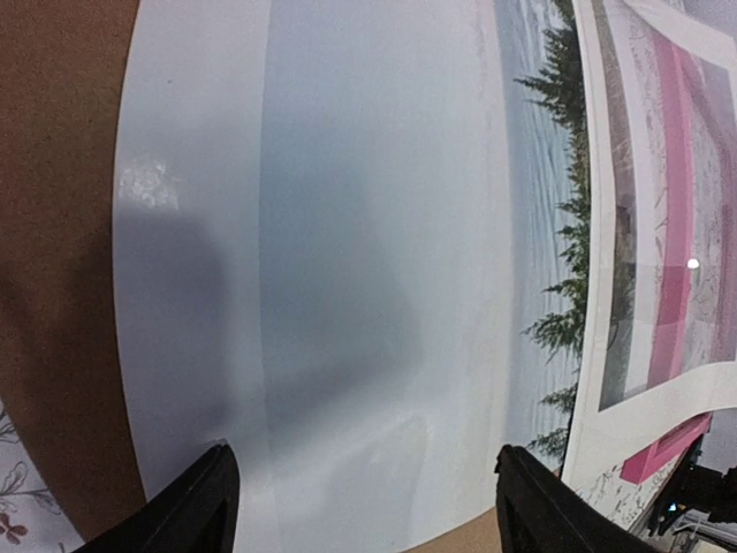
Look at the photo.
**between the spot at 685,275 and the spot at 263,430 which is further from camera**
spot at 685,275

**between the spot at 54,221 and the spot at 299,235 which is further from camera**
spot at 299,235

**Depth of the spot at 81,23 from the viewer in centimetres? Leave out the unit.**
6.9

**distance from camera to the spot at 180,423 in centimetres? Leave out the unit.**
8.9

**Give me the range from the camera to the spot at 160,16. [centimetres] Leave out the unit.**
8.0

